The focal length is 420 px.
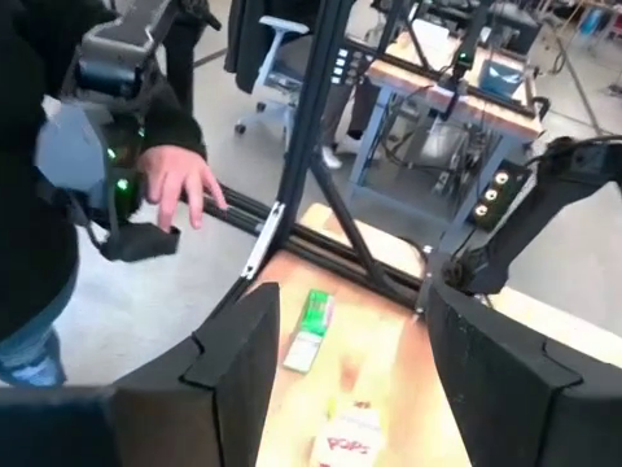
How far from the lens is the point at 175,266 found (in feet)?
6.092

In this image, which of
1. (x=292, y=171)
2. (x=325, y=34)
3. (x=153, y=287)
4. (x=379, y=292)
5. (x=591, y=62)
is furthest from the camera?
(x=591, y=62)

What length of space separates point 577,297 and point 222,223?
6.537 ft

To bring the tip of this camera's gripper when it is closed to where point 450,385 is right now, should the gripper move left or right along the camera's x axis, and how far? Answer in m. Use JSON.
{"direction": "right", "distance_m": 0.018}

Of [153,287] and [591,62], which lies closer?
[153,287]

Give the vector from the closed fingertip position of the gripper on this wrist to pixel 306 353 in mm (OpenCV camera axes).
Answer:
(-19, 160, 519)

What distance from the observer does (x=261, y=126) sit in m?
2.917

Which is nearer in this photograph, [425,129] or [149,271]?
[149,271]

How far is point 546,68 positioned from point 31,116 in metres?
6.829

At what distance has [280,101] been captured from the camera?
9.892ft

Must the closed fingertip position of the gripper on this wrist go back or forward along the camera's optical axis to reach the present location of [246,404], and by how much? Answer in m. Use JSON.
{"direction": "back", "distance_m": 0.034}

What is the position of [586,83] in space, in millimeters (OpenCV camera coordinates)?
(3792, -2061, 5657)

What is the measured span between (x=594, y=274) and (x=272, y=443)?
8.621ft

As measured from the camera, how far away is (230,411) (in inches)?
2.59

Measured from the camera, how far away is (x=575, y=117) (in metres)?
4.573

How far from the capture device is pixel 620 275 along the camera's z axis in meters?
2.563

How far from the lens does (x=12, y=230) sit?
0.514 metres

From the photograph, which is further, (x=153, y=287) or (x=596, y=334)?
(x=153, y=287)

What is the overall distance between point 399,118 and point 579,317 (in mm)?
1796

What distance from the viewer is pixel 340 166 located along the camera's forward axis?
2645 millimetres

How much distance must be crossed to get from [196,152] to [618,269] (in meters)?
2.987

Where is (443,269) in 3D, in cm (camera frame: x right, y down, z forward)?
(27.1, 7.2, 85.2)

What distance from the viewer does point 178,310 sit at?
5.549ft

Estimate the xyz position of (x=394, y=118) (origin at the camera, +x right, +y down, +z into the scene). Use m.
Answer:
(0.613, -0.841, 3.063)

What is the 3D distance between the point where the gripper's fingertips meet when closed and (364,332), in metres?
0.670

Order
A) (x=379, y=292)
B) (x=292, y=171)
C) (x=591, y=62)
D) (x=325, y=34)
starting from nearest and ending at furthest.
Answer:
1. (x=325, y=34)
2. (x=292, y=171)
3. (x=379, y=292)
4. (x=591, y=62)

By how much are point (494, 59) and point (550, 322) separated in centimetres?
160.0
